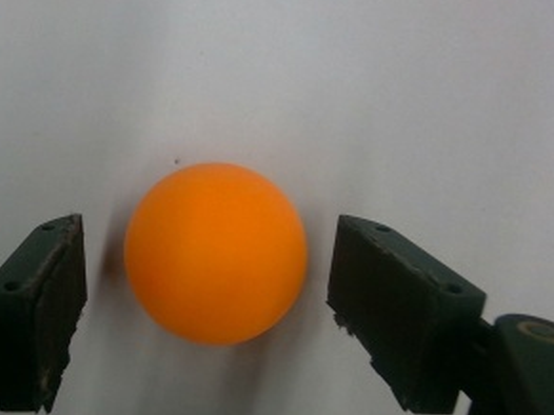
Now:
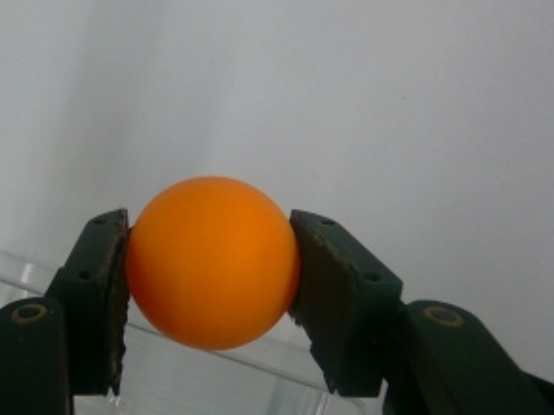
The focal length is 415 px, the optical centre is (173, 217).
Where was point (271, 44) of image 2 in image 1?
[323, 118]
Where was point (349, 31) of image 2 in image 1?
[506, 87]
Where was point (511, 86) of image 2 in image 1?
out of view
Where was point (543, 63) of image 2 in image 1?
out of view
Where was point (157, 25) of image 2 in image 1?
[49, 72]
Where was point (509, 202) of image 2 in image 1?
out of view
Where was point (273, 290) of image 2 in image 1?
moved
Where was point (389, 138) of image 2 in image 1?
out of view
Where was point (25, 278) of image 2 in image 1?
out of view
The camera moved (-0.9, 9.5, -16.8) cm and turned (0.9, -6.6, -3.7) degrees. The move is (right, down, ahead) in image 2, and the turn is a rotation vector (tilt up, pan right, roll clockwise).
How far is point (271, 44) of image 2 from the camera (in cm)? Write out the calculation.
Same point in image 1: (323, 118)
Lens distortion: small
Corrected for the turn = (323, 118) rotated by (-0.9, 6.6, 3.7) degrees = (385, 132)
Disparity in x = 385 − 271 = 114 px
Pixels from centre = 385 − 173 = 212 px
Depth = (focal length × move right − pixels from centre × move ahead) ÷ disparity = (415 × (-0.9) − 212 × (-16.8)) ÷ 114 = (-373.5 − (-3561.6)) ÷ 114 = 3188.1 ÷ 114 = 28.0 cm
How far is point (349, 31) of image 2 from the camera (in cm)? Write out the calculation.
Same point in image 1: (506, 87)
Lens distortion: small
Corrected for the turn = (506, 87) rotated by (-0.9, 6.6, 3.7) degrees = (600, 106)
Disparity in x = 600 − 349 = 251 px
Pixels from centre = 600 − 173 = 427 px
Depth = (focal length × move right − pixels from centre × move ahead) ÷ disparity = (415 × (-0.9) − 427 × (-16.8)) ÷ 251 = (-373.5 − (-7173.6)) ÷ 251 = 6800.1 ÷ 251 = 27.1 cm
